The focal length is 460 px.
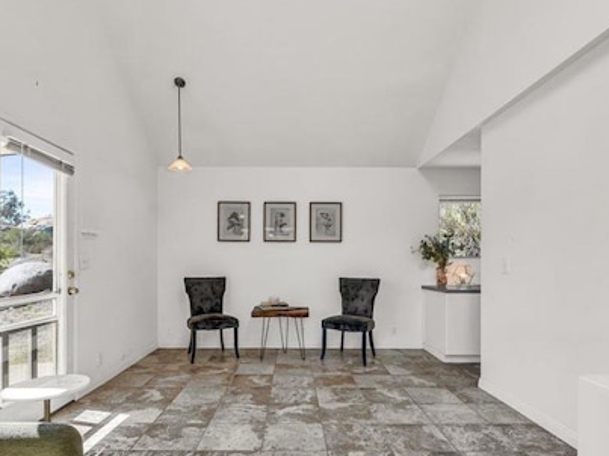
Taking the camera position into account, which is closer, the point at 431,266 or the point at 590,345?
the point at 590,345

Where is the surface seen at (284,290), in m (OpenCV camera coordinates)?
(-0.27, 0.84, 6.07)

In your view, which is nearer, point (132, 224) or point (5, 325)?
point (5, 325)

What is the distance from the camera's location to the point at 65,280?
12.0 ft

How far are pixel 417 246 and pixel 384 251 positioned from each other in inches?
17.2

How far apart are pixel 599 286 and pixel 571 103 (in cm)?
115

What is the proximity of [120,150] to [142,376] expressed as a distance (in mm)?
2346

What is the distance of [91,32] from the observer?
406 cm

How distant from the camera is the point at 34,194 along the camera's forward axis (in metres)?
3.33

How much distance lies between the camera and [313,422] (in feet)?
10.8

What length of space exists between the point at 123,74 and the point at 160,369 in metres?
3.12

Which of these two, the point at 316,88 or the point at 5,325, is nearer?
the point at 5,325

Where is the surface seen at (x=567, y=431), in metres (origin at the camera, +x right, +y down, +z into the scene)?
(1.67, 1.30, 2.93)

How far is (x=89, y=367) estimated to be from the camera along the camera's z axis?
396 cm

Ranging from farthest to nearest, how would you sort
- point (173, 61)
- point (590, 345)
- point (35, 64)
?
point (173, 61)
point (35, 64)
point (590, 345)

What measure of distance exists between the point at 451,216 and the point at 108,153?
4.27m

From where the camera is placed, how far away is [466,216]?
6.20m

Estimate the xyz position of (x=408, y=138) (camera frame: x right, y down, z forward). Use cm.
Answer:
(125, -107, 569)

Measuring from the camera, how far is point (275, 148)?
5859mm

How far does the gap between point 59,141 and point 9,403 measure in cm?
195

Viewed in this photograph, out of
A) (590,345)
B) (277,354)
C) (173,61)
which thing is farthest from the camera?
(277,354)

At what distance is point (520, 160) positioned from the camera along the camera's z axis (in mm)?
3614

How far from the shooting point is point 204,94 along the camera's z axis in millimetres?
5096
